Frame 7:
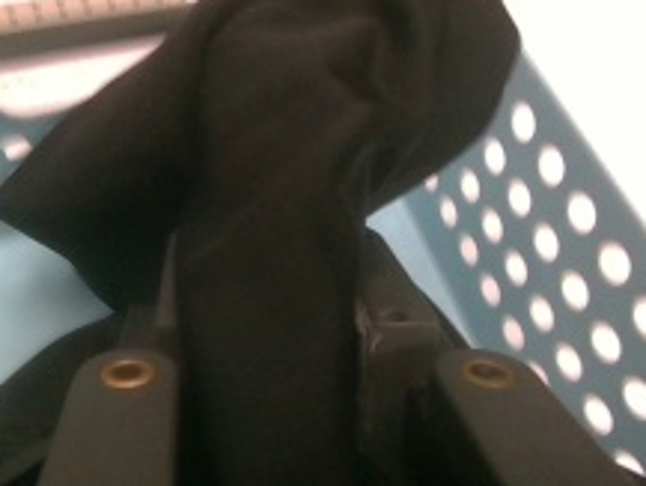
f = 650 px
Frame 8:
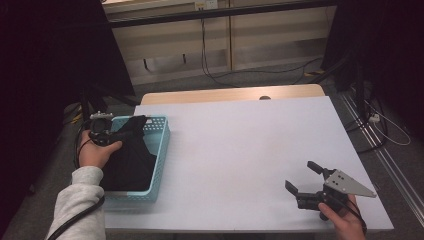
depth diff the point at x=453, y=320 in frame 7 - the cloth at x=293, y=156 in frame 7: 14.6cm
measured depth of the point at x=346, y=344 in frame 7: 8.0cm
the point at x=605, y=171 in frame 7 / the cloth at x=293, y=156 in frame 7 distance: 10.8cm
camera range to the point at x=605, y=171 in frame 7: 16.9cm
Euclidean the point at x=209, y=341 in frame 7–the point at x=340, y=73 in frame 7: 4.1cm
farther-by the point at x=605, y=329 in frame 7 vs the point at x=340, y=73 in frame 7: 8.7cm
